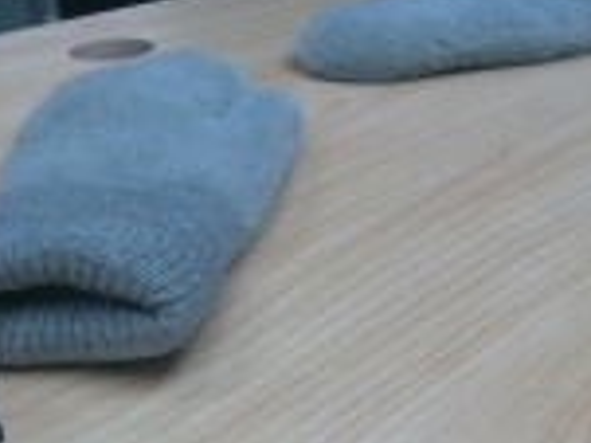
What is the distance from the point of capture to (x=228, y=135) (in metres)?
0.300

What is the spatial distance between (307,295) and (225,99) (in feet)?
0.352

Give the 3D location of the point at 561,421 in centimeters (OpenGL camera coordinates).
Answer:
(6.4, -4.8, -20.1)

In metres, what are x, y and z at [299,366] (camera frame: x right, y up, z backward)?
(0.001, -0.038, -0.224)

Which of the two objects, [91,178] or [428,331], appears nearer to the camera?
[428,331]

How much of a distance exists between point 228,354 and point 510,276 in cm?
9.2

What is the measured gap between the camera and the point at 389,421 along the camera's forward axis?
203 millimetres

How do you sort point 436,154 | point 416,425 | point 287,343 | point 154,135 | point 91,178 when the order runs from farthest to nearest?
point 436,154 → point 154,135 → point 91,178 → point 287,343 → point 416,425

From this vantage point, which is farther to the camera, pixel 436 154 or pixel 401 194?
pixel 436 154

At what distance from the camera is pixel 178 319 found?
0.212 m

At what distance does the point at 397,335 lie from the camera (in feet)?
0.774

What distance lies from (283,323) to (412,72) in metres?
0.225

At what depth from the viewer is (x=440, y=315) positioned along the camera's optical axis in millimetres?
243

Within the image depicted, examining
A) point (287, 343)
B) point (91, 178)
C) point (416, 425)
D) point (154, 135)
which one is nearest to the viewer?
point (416, 425)

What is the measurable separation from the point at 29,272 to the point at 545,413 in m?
0.131

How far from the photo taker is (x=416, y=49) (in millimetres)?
426

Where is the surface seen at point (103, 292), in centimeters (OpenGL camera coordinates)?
(-4.7, -1.8, -21.1)

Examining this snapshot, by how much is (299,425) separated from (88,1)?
6.774 feet

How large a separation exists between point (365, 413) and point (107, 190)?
0.096 m

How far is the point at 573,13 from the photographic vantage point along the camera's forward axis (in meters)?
0.460

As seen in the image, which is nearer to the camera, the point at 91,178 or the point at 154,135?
the point at 91,178

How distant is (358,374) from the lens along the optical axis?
22.1 centimetres

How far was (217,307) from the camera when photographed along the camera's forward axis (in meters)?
0.251
